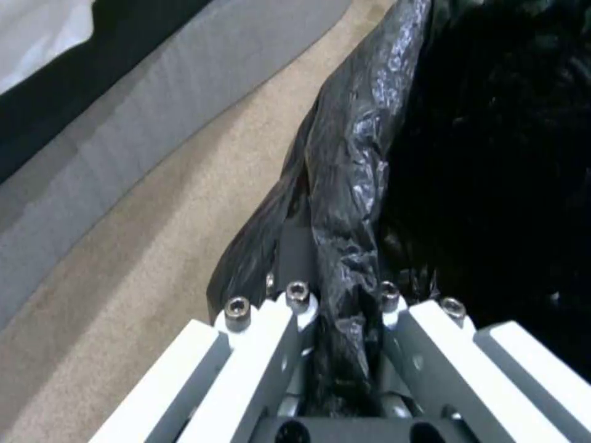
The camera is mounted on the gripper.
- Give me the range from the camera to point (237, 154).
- 62.2 cm
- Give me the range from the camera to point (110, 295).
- 47.2 cm
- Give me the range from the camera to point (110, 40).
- 38.0 cm
